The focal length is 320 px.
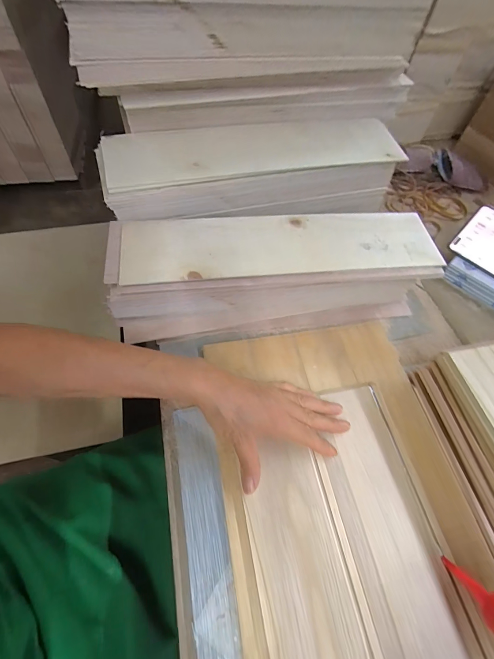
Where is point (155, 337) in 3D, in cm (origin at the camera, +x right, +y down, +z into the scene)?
(-11.3, 1.0, 39.3)

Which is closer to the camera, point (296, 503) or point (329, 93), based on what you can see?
point (296, 503)

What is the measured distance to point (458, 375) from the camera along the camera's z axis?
329 millimetres

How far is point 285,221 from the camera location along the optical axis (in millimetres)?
391

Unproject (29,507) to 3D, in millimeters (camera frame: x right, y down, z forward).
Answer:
(-243, 199, 354)

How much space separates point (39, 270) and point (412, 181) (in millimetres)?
884

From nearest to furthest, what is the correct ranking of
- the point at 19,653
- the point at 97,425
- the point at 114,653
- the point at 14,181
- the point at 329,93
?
the point at 19,653 → the point at 114,653 → the point at 329,93 → the point at 97,425 → the point at 14,181

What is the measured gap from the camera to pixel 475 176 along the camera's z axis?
0.628 m

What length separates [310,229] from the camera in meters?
0.390

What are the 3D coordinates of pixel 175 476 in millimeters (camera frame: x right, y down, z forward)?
(-79, 162, 351)

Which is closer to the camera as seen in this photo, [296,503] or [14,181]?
[296,503]

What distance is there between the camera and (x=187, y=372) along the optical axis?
0.315 meters

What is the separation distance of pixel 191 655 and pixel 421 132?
0.918 m

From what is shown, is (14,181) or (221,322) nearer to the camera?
(221,322)

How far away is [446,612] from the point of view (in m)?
0.285

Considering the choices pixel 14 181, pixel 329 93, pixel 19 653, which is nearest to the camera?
pixel 19 653

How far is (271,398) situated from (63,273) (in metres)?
0.704

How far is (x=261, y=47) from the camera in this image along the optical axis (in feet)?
1.122

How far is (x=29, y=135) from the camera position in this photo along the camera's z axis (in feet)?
4.346

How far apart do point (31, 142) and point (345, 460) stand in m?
1.705

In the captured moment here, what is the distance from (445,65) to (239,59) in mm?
474

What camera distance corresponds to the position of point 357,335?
0.435 meters

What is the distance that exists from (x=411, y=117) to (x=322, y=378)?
0.604m
